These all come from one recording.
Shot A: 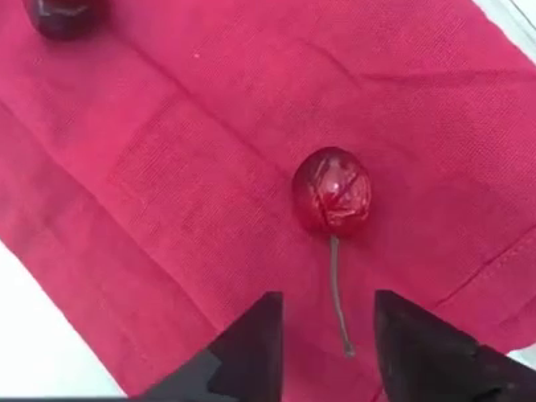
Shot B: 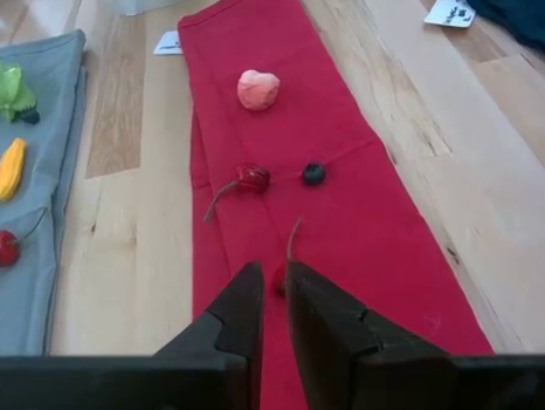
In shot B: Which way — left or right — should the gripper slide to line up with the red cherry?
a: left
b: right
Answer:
a: left
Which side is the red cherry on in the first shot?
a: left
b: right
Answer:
a: left
